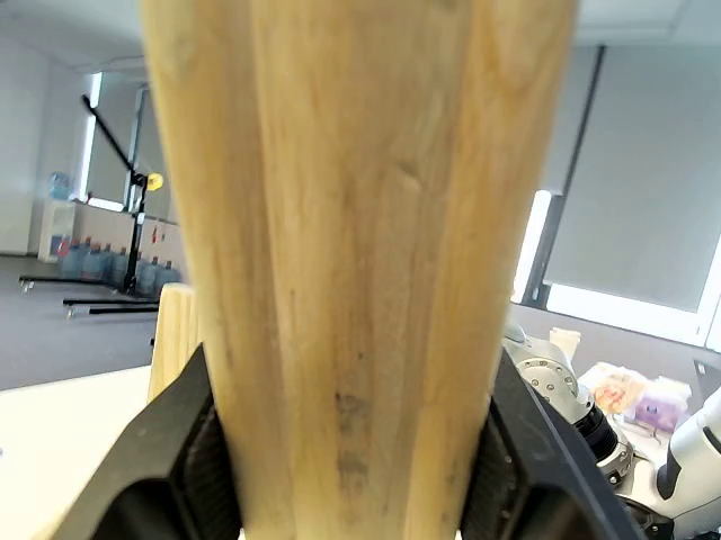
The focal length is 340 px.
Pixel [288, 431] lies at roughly 6.1 centimeters from the camera.
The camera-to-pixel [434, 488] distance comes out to 6.6 centimeters.
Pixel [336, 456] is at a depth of 6.2 centimeters.
